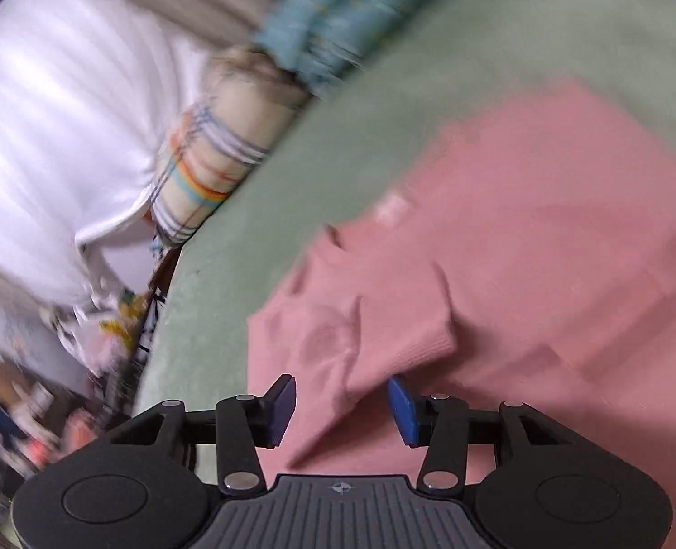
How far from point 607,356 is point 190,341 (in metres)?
0.68

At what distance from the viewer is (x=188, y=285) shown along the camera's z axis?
0.87 meters

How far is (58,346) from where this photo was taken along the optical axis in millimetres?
1895

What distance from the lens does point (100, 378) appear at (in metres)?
0.92

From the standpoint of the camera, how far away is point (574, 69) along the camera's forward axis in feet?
0.81

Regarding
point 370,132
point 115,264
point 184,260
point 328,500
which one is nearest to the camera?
point 328,500

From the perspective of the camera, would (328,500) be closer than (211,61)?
Yes

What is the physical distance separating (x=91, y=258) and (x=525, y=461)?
2.41m

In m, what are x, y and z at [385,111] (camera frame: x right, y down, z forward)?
(0.080, -0.284, 0.530)

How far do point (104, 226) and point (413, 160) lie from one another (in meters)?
1.91

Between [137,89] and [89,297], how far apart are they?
1.45 meters

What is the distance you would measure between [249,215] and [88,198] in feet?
4.79

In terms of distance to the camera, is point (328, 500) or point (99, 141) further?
point (99, 141)

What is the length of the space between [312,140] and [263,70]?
477 millimetres

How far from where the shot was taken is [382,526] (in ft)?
0.14

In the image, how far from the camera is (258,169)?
96.4cm

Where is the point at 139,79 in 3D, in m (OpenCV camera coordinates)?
(-0.881, -0.889, 1.118)

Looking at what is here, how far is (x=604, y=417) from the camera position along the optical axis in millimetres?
106

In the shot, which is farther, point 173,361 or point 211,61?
point 211,61

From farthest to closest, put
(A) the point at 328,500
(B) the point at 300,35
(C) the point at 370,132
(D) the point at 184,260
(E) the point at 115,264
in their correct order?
1. (E) the point at 115,264
2. (D) the point at 184,260
3. (B) the point at 300,35
4. (C) the point at 370,132
5. (A) the point at 328,500

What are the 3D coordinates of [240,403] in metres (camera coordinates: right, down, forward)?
(-0.029, 0.038, 0.092)

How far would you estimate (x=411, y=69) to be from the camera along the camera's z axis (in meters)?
0.57

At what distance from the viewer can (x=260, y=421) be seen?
8.8 centimetres
